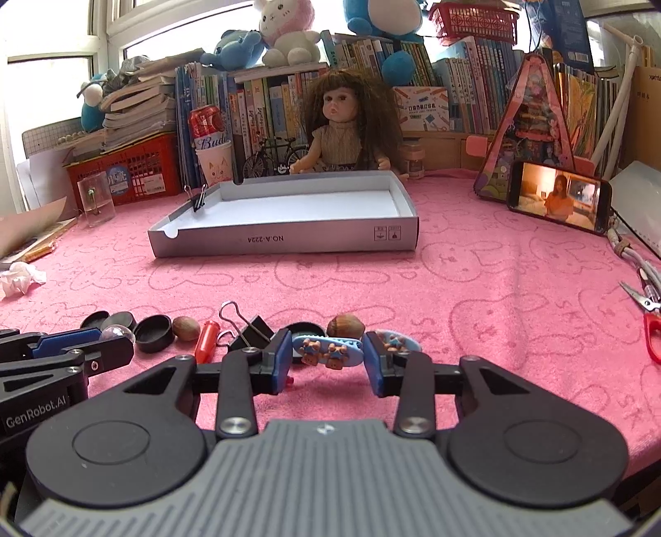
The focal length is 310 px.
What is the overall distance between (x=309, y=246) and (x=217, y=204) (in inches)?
10.75

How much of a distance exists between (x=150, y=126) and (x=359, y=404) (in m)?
0.702

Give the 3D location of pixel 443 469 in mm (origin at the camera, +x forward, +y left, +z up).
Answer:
(42, -20, -36)

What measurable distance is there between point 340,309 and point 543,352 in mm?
154

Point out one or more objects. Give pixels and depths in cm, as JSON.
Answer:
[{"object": "hazelnut", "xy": [346, 325], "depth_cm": 18.7}, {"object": "binder clip", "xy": [200, 200], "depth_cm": 44.5}, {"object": "phone", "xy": [557, 200], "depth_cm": 34.7}]

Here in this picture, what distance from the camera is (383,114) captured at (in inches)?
19.29

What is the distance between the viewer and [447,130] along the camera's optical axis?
0.577 metres

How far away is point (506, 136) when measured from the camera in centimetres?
39.1

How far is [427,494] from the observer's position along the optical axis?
0.037m

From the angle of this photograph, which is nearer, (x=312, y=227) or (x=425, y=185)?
(x=312, y=227)

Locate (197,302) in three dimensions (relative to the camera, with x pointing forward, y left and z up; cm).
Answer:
(24.8, 11.2, -3.4)

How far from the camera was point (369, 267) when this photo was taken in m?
0.284

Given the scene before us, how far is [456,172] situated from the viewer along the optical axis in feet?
1.925

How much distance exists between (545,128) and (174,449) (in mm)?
539

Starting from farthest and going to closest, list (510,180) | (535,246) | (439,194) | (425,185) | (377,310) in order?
(425,185) → (439,194) → (510,180) → (535,246) → (377,310)

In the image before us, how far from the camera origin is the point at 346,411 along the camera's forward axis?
0.152m

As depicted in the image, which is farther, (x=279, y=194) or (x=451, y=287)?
(x=279, y=194)

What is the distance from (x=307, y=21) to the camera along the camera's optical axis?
1.860 ft
